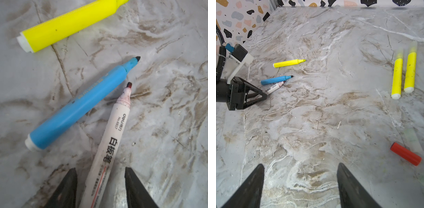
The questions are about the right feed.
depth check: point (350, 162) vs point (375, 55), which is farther point (375, 55)
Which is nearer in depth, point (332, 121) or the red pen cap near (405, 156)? red pen cap near (405, 156)
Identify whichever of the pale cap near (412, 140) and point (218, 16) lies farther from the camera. point (218, 16)
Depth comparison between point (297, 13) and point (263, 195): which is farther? point (297, 13)
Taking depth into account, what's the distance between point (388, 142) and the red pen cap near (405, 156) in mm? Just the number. 30
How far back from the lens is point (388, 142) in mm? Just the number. 244
